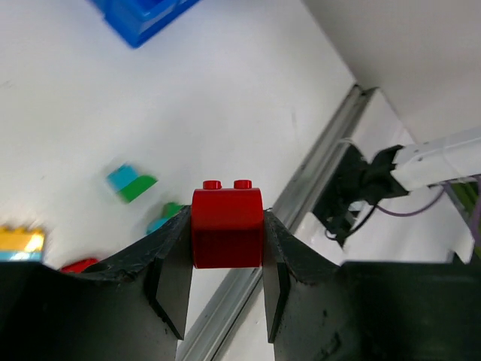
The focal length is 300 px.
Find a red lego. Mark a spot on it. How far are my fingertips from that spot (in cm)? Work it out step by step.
Where the fingertips would meet: at (228, 216), depth ~ 14.9 cm
Red lego: at (228, 216), depth ~ 13.1 cm
Ahead = object depth - fingertip depth = 13.1 - 14.9 = -1.8 cm
Right of the fingertips ~ 0.1 cm
Down from the fingertips ~ -0.2 cm
Distance = sqrt(ahead**2 + right**2 + down**2) = sqrt((-1.8)**2 + 0.1**2 + (-0.2)**2) = 1.8 cm
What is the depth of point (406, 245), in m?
0.727
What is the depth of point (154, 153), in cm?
42.4
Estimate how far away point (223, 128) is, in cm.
49.0
